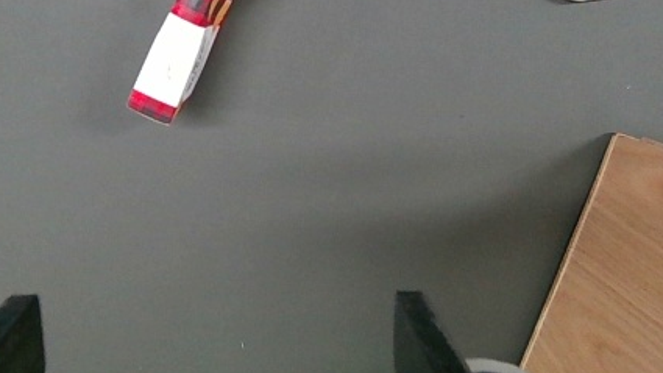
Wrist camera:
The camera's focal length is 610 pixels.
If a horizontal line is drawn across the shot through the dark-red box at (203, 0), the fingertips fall below it.
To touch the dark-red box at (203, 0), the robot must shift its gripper 31 millimetres to the left, 80 millimetres up and 354 millimetres forward.
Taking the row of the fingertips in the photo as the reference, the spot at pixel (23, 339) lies below it.
